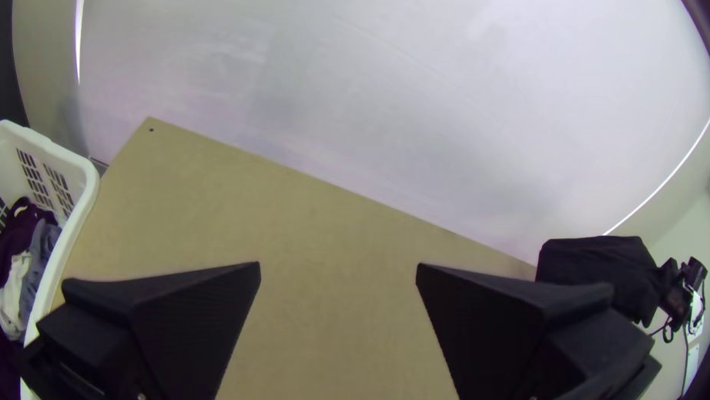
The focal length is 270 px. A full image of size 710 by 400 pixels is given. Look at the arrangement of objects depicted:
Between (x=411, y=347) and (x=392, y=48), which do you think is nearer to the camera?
(x=411, y=347)

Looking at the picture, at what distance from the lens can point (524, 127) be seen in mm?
461

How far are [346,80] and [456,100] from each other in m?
0.199

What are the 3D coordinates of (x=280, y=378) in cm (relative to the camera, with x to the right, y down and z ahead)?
(-7.7, 19.2, 23.1)

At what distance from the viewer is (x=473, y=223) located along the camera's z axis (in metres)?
0.705

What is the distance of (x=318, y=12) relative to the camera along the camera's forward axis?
32.5cm

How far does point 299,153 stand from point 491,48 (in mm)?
425

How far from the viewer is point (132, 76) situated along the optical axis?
1.197 feet

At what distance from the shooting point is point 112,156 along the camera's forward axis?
524 mm

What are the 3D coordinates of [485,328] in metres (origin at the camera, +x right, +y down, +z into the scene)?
(0.038, 0.036, 0.062)

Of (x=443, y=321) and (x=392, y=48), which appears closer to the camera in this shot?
(x=443, y=321)

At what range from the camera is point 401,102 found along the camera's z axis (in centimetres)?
44.5

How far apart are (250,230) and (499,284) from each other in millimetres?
305

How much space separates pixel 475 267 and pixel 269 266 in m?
0.417

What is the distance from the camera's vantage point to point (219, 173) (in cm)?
33.7

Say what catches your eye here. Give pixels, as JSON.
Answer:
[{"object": "white laundry basket", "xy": [82, 190]}]

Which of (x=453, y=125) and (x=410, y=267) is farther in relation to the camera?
(x=453, y=125)

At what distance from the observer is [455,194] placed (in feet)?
2.029
